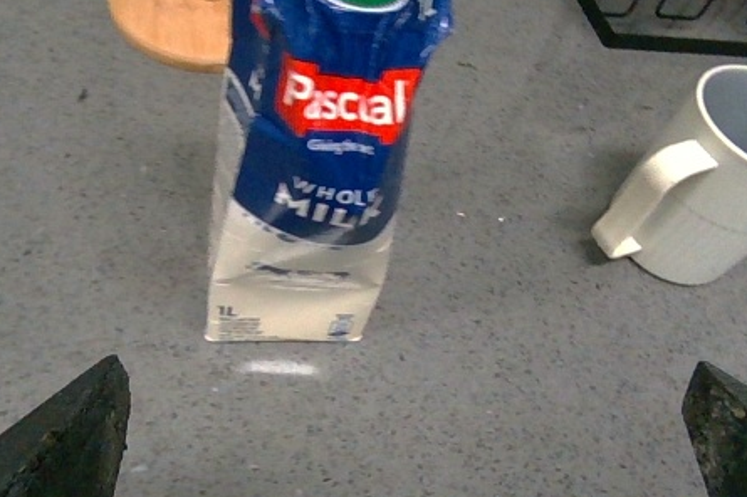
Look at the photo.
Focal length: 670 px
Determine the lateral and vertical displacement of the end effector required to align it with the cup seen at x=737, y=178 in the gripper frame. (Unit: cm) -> The sideways and vertical offset from the gripper's axis to the cup seen at x=737, y=178 is 17.6 cm right and 5.4 cm down.
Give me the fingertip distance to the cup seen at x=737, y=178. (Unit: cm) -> Estimated at 27.8 cm.
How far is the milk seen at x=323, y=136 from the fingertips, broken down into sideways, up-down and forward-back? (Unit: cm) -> The fingertips need to go 1.4 cm left, 0.5 cm up and 9.7 cm forward.
